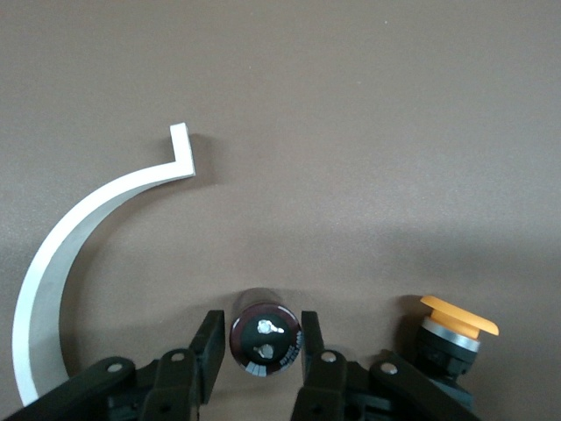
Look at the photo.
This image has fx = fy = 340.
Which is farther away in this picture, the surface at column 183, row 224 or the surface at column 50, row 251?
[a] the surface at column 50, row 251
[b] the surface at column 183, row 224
b
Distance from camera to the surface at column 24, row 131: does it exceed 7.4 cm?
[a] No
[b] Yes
b
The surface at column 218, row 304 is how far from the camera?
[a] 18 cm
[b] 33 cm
a
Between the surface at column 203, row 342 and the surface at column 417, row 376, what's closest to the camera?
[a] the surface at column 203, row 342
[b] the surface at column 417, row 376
b
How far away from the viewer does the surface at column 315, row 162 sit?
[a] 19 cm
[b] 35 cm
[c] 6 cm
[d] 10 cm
a
